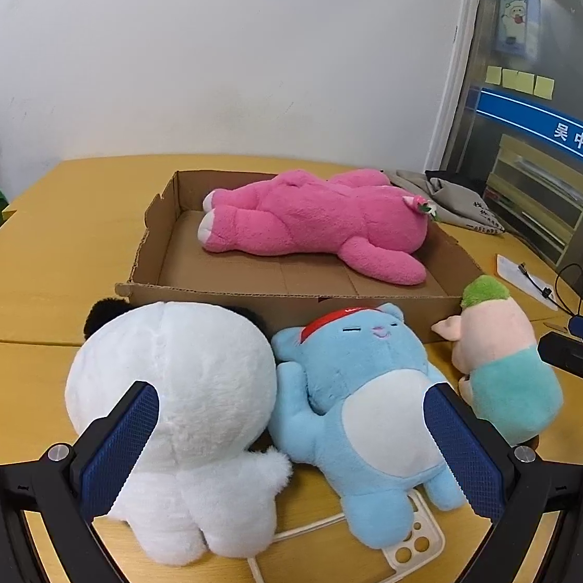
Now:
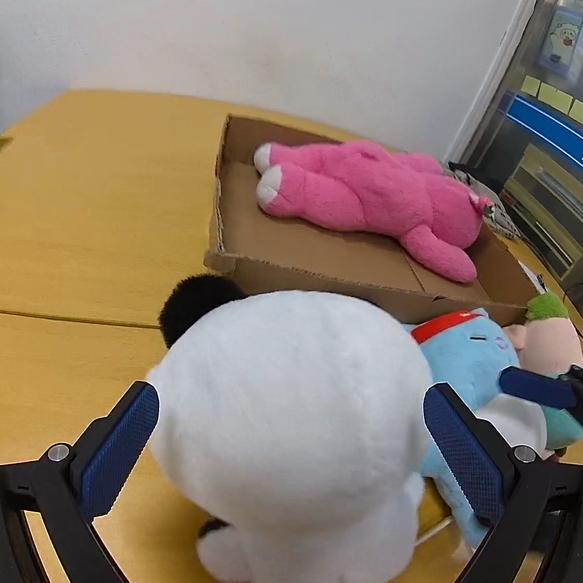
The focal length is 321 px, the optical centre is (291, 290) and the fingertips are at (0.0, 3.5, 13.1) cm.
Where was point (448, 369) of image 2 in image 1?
[317, 360]
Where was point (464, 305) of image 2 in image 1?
[367, 302]
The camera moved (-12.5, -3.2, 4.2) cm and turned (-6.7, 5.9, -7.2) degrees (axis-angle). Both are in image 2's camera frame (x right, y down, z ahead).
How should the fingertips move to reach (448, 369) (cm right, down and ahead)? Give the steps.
Same point in image 1: (317, 360)
Lens distortion: too large to triangulate
Depth by eye ~ 20.9 cm
Right of the camera ~ 11.4 cm
Down from the camera ~ 5.8 cm
Offset = (right, down, depth) - fingertips = (11.4, 5.8, 20.9) - (0.0, 3.5, 13.1) = (11.4, 2.3, 7.8) cm
Would closing now pinch that exact spot? no
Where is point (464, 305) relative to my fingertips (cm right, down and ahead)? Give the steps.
Same point in image 1: (367, 302)
Lens distortion: too large to triangulate
Depth by eye ~ 27.3 cm
Right of the camera ~ 16.4 cm
Down from the camera ~ 1.4 cm
Offset = (right, down, depth) - fingertips = (16.4, 1.4, 27.3) - (0.0, 3.5, 13.1) = (16.4, -2.1, 14.2) cm
Would closing now pinch that exact spot? no
